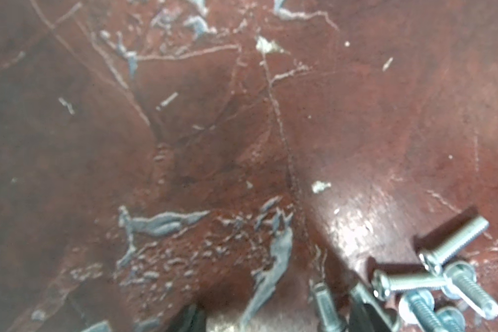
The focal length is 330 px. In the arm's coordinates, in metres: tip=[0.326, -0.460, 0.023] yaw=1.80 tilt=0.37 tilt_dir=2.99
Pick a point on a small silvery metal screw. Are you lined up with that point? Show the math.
Small silvery metal screw: pixel (414, 306)
Going straight down, the gripper lands at: (273, 306)
Offset right in the picture ~ 0.043 m
Offset up in the picture ~ -0.002 m
Picture right, in the arm's axes = (cos(yaw), sin(yaw)) = (cos(1.80), sin(1.80)) = (-0.227, 0.974)
Picture up, in the arm's axes = (-sin(yaw), cos(yaw)) = (-0.974, -0.227)
Move = offset right * picture right + offset up * picture up = 0.043 * (-0.227, 0.974) + (-0.002) * (-0.974, -0.227) = (-0.008, 0.042) m
New position = tip + move = (0.326, -0.460) + (-0.008, 0.042) = (0.318, -0.418) m
Distance to move = sqrt((-0.008)**2 + 0.042**2) = 0.043 m
Lined up (within 0.02 m)? 0.043 >= 0.02, so no
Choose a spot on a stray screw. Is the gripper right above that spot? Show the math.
Stray screw: pixel (434, 257)
Going straight down, the gripper lands at: (273, 306)
Offset right in the picture ~ 0.047 m
Offset up in the picture ~ 0.015 m
Picture right, in the arm's axes = (cos(yaw), sin(yaw)) = (cos(1.80), sin(1.80)) = (-0.227, 0.974)
Picture up, in the arm's axes = (-sin(yaw), cos(yaw)) = (-0.974, -0.227)
Move = offset right * picture right + offset up * picture up = 0.047 * (-0.227, 0.974) + 0.015 * (-0.974, -0.227) = (-0.025, 0.042) m
New position = tip + move = (0.326, -0.460) + (-0.025, 0.042) = (0.301, -0.418) m
Distance to move = sqrt((-0.025)**2 + 0.042**2) = 0.049 m
Lined up (within 0.02 m)? 0.049 >= 0.02, so no
